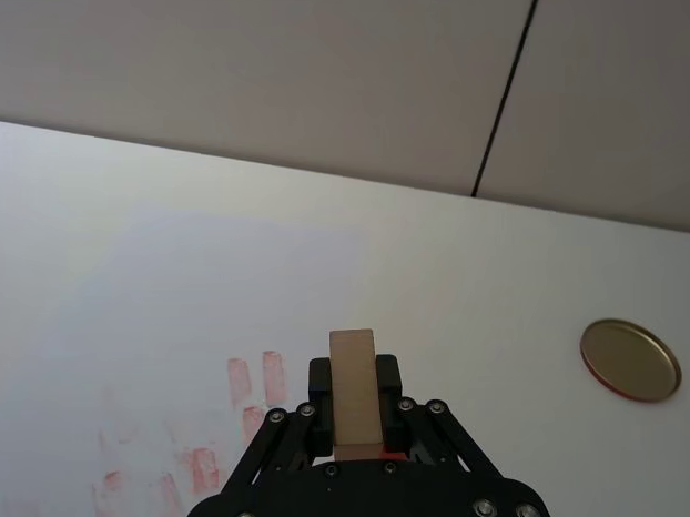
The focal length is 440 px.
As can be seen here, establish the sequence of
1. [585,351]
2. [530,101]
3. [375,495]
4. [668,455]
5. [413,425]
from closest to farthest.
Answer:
[375,495], [413,425], [668,455], [585,351], [530,101]

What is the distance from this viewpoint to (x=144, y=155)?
43.6 cm

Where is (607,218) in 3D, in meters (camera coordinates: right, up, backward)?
(0.241, 0.037, -0.400)

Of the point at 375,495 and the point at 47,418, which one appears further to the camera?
the point at 47,418

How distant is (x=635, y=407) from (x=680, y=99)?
22.3cm

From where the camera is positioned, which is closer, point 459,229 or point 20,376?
point 20,376

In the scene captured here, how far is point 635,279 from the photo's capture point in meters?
0.35

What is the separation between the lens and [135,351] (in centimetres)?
30.0

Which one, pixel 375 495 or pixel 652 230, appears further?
pixel 652 230

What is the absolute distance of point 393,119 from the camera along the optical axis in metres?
0.38

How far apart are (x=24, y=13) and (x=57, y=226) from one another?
0.20 m

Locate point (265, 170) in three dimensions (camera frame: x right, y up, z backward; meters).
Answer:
(-0.078, 0.087, -0.428)

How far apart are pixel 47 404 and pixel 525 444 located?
302 mm

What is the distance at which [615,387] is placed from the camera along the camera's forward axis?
0.29 metres

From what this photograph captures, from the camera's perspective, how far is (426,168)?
0.41m

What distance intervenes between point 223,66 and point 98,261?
19.6 centimetres

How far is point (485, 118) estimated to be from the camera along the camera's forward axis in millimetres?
360

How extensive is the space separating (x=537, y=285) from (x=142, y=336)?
0.983 feet

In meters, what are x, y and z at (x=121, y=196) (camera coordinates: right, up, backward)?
(-0.204, 0.056, -0.395)

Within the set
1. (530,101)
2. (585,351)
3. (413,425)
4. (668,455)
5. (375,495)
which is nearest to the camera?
(375,495)

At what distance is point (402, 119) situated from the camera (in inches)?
14.87

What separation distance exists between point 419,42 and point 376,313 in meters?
0.21

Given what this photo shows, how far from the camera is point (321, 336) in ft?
1.02
